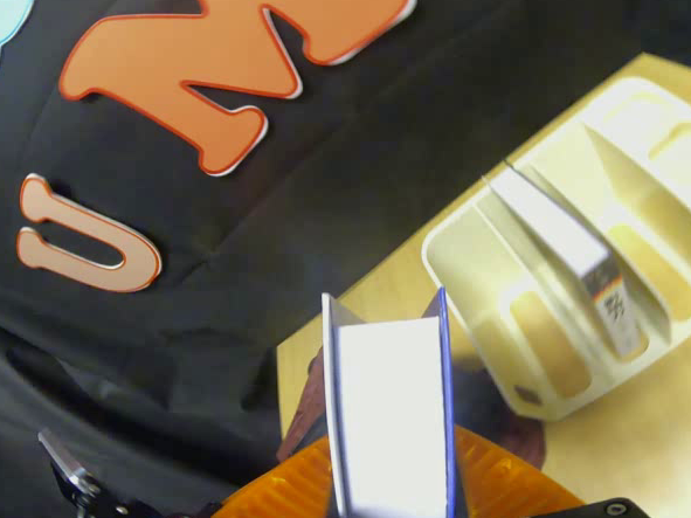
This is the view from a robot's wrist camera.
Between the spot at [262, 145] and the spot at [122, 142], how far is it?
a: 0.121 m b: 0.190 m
b
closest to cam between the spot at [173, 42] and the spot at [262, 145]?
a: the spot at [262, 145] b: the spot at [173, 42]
b
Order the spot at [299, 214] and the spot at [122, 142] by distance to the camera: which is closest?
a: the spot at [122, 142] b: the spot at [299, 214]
a
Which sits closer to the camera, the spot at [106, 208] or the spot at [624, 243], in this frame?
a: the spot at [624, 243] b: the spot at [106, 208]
a
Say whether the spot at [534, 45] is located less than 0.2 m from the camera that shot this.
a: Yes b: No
b
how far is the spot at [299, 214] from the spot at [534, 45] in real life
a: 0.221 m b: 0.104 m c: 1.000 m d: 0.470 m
d
